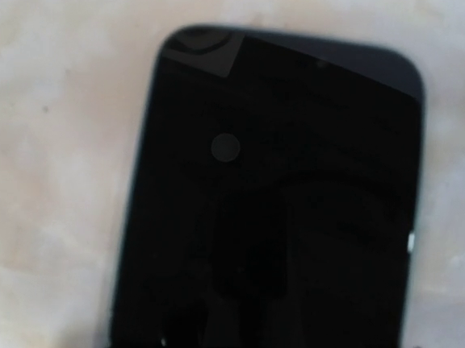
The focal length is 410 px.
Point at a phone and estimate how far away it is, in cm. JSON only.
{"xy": [270, 234], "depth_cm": 10.2}
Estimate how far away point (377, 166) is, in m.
0.103
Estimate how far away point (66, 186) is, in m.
0.109
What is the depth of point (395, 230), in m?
0.101
